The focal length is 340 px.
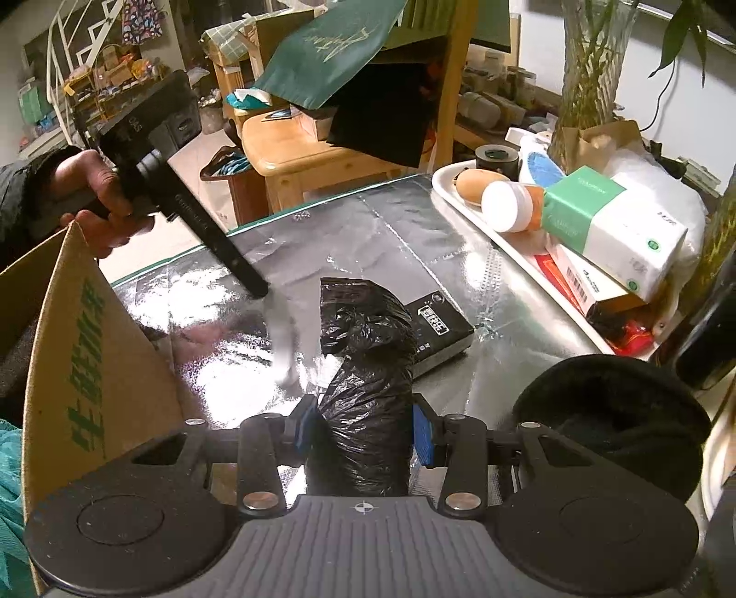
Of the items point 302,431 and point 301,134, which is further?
point 301,134

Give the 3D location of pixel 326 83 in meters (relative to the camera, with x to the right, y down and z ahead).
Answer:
(-0.069, -0.427, 0.519)

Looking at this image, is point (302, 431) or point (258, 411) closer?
point (302, 431)

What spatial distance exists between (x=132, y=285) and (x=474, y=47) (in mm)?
1201

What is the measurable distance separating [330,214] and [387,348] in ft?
1.001

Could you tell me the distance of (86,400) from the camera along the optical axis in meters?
0.112

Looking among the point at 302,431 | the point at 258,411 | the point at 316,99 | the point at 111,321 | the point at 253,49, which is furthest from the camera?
the point at 253,49

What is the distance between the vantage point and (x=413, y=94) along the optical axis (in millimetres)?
575

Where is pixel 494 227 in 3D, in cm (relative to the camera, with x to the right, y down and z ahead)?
(13.4, -9.5, 32.9)

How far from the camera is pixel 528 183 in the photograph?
1.043 feet

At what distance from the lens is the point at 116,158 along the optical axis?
185mm

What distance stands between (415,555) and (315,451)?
81mm

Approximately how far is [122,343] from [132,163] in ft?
0.424

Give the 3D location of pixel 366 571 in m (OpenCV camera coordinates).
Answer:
(0.000, 0.036, 0.040)

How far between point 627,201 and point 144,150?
1.331 ft

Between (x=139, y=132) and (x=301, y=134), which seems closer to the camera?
(x=139, y=132)

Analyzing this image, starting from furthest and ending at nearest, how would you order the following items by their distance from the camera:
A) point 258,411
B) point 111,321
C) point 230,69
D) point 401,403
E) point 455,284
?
point 230,69
point 455,284
point 258,411
point 111,321
point 401,403

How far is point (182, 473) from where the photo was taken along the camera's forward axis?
60 millimetres

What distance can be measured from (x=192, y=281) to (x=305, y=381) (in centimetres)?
19.2

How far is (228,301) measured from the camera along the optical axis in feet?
1.068

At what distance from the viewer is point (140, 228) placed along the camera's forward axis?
0.229 meters

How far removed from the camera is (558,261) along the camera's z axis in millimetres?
300

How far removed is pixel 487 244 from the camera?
0.346 m
